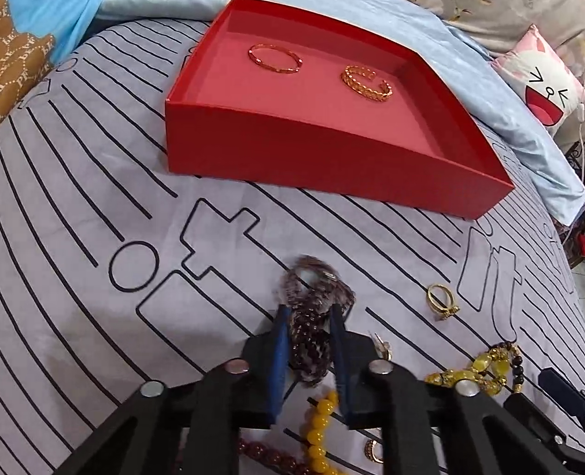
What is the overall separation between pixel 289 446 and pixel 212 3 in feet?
1.303

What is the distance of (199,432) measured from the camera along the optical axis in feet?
0.169

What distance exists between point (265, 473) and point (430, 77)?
38.0 cm

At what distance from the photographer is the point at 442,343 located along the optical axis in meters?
0.146

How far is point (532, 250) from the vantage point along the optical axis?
9.04 inches

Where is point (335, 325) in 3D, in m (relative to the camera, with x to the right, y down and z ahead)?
(0.016, 0.033, 0.102)

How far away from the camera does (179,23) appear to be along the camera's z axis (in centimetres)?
25.0

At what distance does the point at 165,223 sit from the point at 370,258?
11.4 centimetres

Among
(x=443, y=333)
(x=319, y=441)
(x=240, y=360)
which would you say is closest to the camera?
(x=240, y=360)

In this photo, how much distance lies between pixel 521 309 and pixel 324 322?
191 millimetres

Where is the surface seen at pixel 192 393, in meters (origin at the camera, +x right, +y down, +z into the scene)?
(-0.030, 0.046, 0.072)

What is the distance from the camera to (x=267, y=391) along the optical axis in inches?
2.76

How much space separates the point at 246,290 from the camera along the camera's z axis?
13.1 centimetres

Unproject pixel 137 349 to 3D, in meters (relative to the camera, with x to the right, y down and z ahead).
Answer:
(-0.067, 0.047, 0.102)

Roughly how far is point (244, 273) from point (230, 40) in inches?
10.27

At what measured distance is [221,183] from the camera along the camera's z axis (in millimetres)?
156

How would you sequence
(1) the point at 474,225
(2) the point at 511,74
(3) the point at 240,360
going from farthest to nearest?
(2) the point at 511,74 → (1) the point at 474,225 → (3) the point at 240,360

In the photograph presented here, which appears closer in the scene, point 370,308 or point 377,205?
point 370,308

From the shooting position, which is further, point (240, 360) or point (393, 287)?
point (393, 287)

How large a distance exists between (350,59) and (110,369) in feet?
1.240

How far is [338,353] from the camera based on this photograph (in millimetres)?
86

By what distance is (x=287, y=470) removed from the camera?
0.300 feet

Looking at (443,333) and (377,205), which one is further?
(377,205)
